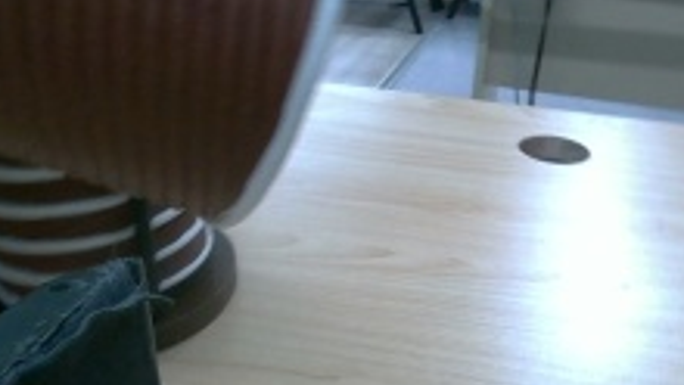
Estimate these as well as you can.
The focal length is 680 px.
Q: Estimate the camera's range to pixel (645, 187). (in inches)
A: 16.1 inches
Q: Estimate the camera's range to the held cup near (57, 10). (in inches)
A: 4.2 inches
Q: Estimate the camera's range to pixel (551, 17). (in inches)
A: 59.4 inches
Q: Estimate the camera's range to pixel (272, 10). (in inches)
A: 4.4 inches
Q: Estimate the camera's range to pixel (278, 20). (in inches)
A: 4.4 inches
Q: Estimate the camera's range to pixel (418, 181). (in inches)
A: 16.2 inches
